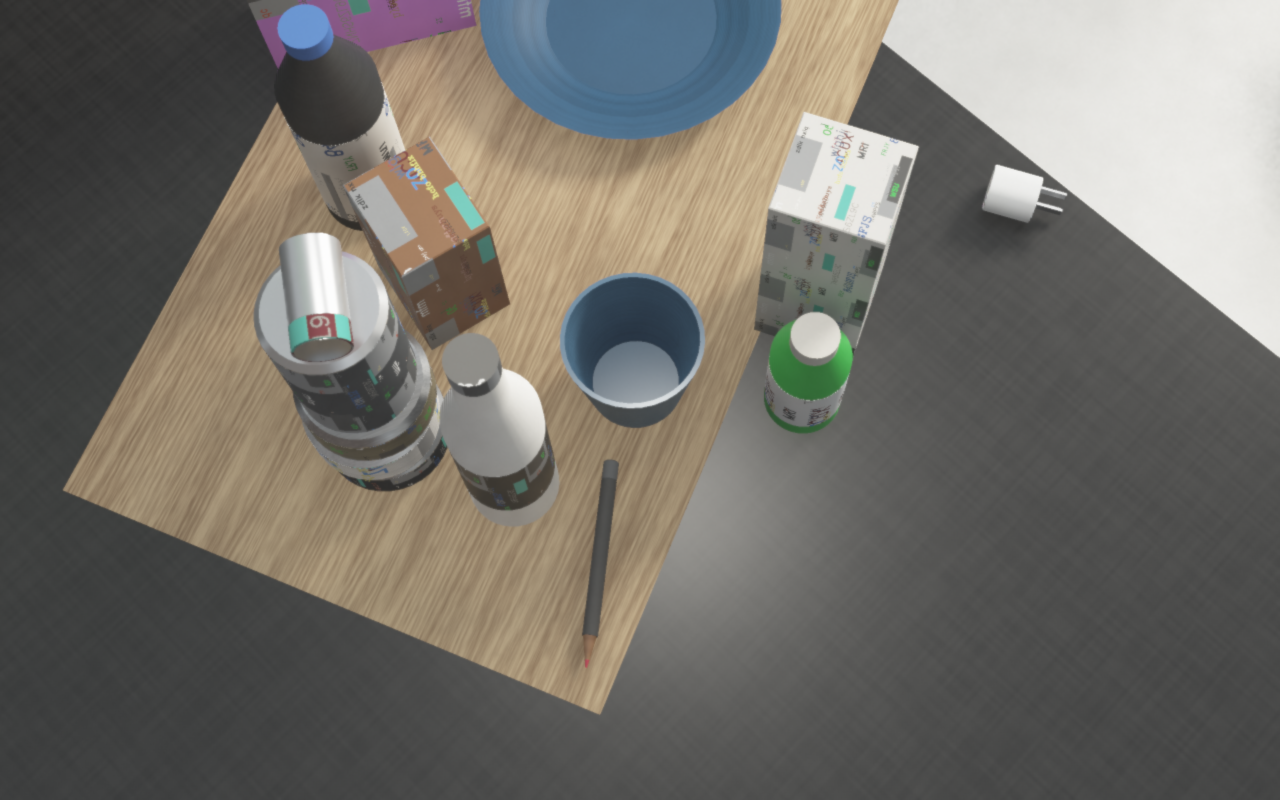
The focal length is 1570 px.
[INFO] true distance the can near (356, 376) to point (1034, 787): 48.5 centimetres
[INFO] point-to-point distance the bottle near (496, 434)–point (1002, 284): 39.9 centimetres
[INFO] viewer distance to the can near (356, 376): 86.2 centimetres
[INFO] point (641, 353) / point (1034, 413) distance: 26.7 centimetres
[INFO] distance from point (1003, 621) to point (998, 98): 127.4 centimetres
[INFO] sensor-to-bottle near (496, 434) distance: 88.1 centimetres
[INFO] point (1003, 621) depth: 100.4 centimetres
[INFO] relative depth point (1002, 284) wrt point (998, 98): -104.4 centimetres
